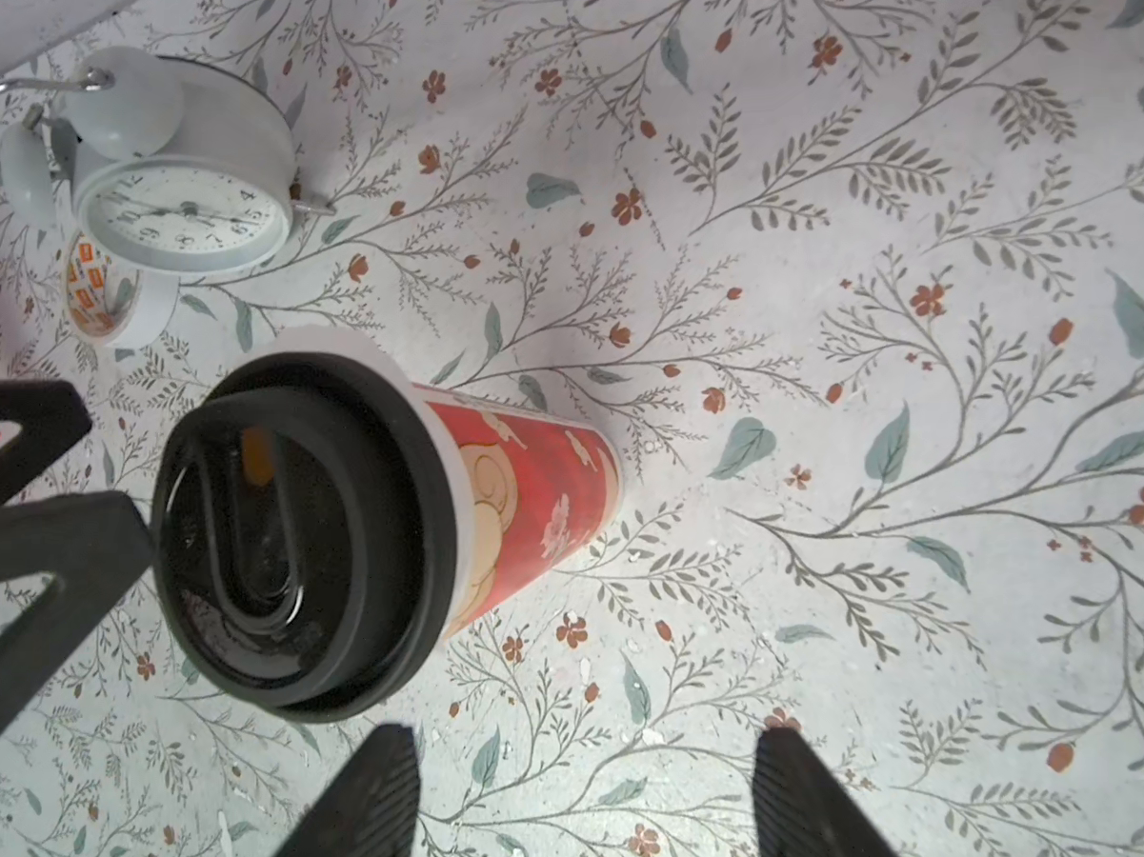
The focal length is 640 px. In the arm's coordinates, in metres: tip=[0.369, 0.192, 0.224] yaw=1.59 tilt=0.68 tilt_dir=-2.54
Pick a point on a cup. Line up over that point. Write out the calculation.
Cup: at (529, 505)
Going straight down, the gripper lands at: (776, 564)
Offset right in the picture: about -0.061 m
Offset up in the picture: about 0.029 m
Picture right, in the arm's axes = (cos(yaw), sin(yaw)) = (cos(1.59), sin(1.59)) = (-0.019, 1.000)
Picture up, in the arm's axes = (-sin(yaw), cos(yaw)) = (-1.000, -0.019)
Move = offset right * picture right + offset up * picture up = -0.061 * (-0.019, 1.000) + 0.029 * (-1.000, -0.019) = (-0.028, -0.062) m
Goal = tip + move = (0.369, 0.192) + (-0.028, -0.062) = (0.341, 0.130) m
Distance to move = sqrt((-0.028)^2 + (-0.062)^2) = 0.068 m
Lined up already (within 0.02 m)? 0.068 >= 0.02, so no
